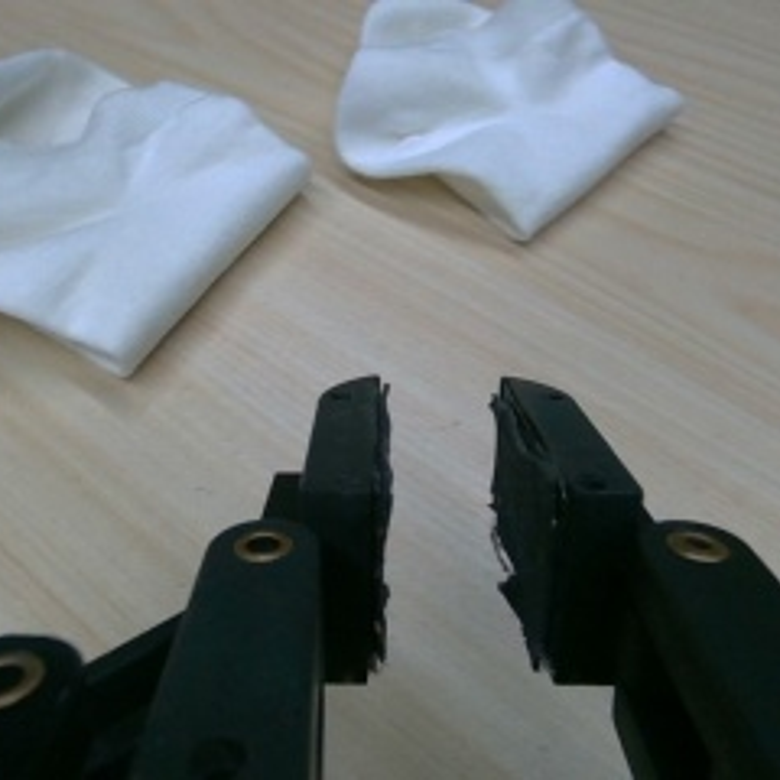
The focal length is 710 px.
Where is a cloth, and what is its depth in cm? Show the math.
Pixel: (492, 102)
Edges: (363, 43), (626, 155)
Span in the image = √((626 - 363)² + (155 - 43)²) = 286 px
Actual span ≈ 8.5 cm
Distance = focal length · actual span / span in the image = 710 · 8.5 / 286 = 21.1 cm
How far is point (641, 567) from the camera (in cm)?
6.8
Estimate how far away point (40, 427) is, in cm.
16.2
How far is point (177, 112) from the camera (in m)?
0.199
